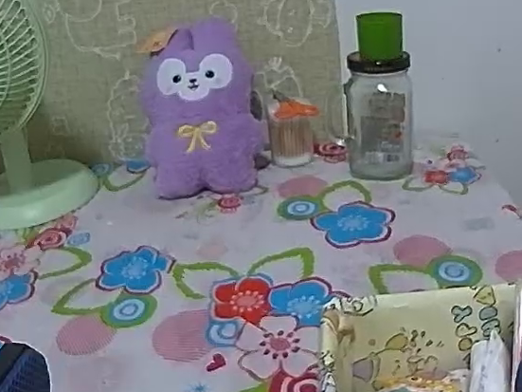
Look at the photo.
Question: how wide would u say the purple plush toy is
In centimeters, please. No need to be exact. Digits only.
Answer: 13

